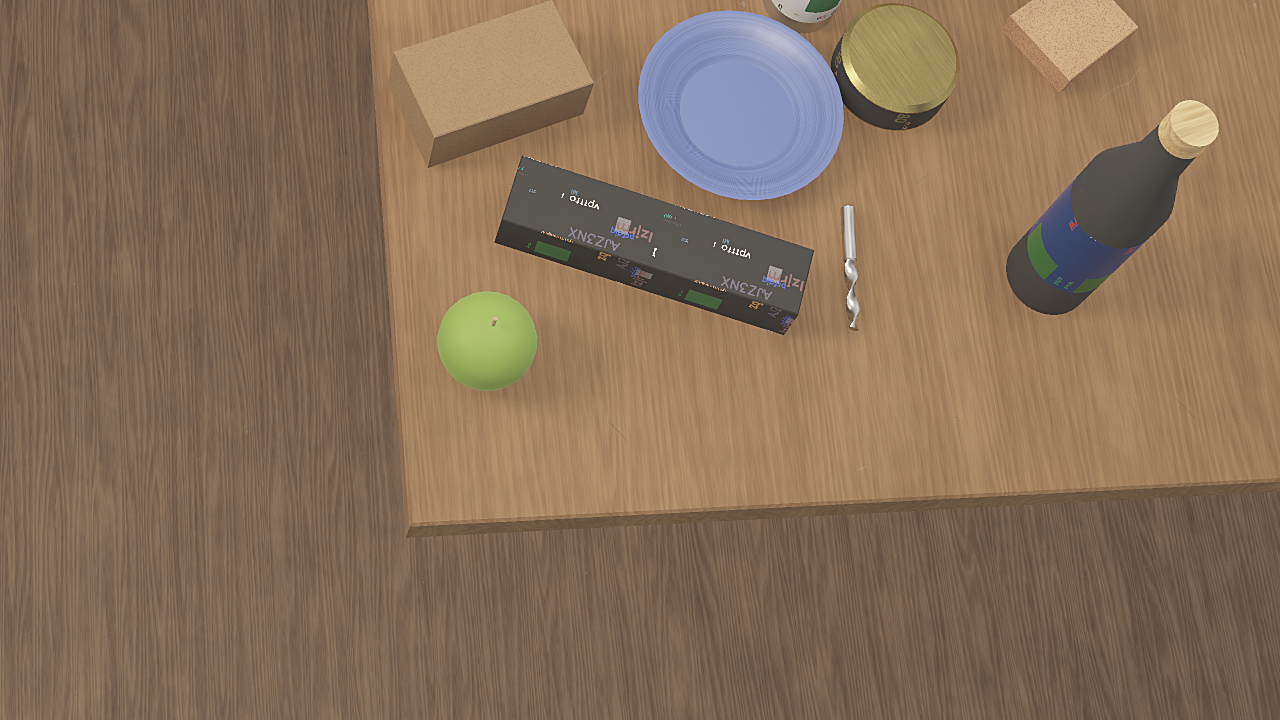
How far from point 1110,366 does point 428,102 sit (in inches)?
19.38

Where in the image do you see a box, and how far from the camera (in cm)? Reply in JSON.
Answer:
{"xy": [489, 83], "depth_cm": 133.9}

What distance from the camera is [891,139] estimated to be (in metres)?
1.44

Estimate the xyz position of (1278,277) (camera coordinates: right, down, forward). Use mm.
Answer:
(449, -58, 1459)

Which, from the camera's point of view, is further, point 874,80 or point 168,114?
point 168,114

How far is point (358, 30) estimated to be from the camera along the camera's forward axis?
240.5cm

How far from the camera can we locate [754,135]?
1.41 m

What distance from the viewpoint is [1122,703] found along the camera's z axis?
2298mm

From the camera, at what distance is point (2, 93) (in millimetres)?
2293

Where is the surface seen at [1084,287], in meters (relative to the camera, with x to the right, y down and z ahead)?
(0.293, -0.048, 1.368)

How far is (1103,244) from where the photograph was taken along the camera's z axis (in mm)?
1306

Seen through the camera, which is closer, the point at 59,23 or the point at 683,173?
the point at 683,173

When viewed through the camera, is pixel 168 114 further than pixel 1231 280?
Yes

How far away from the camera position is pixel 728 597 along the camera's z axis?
2.25 meters

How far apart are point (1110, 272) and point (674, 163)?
29.4cm

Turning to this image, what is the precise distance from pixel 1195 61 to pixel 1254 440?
0.29 m

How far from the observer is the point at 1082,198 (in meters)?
1.29

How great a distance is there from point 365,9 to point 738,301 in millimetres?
1202
